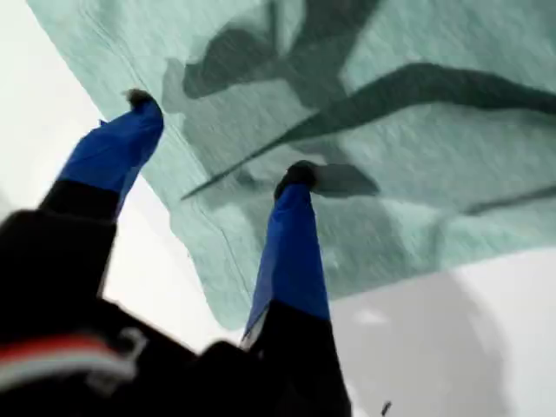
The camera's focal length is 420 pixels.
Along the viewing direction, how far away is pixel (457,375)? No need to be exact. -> 17 cm
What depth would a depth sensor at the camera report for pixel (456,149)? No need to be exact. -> 12 cm
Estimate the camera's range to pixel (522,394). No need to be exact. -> 17 cm
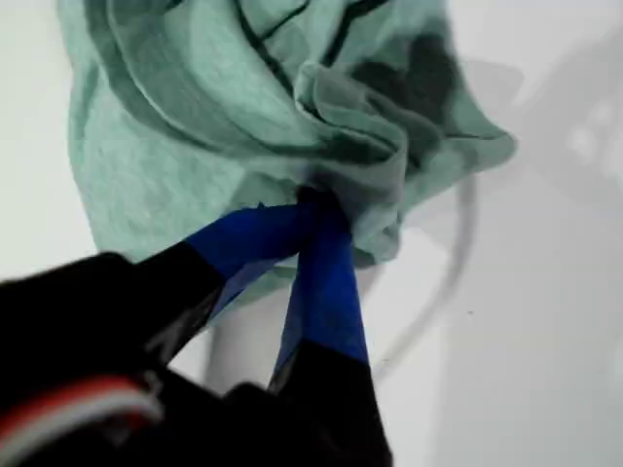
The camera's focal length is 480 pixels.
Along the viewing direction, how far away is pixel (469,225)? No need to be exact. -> 24 cm
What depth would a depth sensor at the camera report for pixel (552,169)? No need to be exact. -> 23 cm
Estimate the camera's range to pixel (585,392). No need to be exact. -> 25 cm
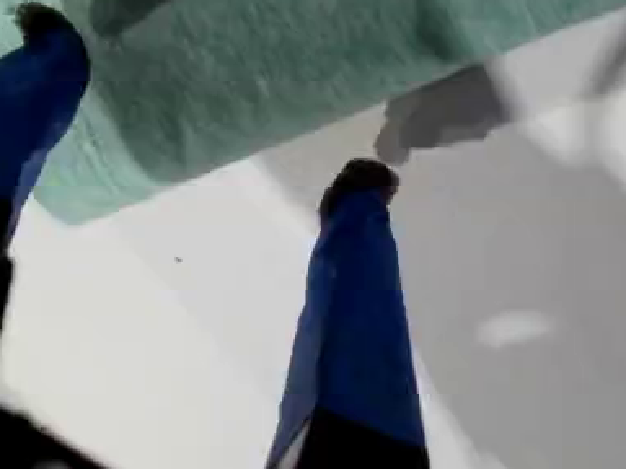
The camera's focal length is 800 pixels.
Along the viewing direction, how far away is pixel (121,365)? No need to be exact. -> 23 cm
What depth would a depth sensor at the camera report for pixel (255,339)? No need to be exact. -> 20 cm
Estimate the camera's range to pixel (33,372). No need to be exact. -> 25 cm
